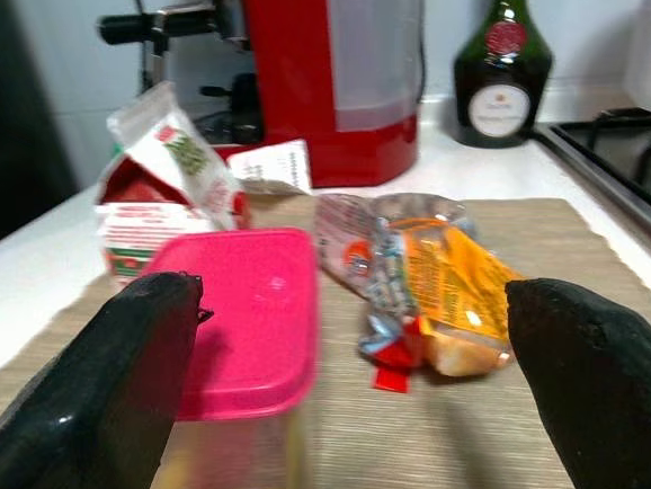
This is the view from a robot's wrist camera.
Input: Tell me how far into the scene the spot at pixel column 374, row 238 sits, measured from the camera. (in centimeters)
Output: 22.7 centimetres.
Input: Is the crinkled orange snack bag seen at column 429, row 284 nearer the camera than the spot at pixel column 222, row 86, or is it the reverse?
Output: The crinkled orange snack bag seen at column 429, row 284.
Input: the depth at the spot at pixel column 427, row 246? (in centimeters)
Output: 20.0 centimetres.
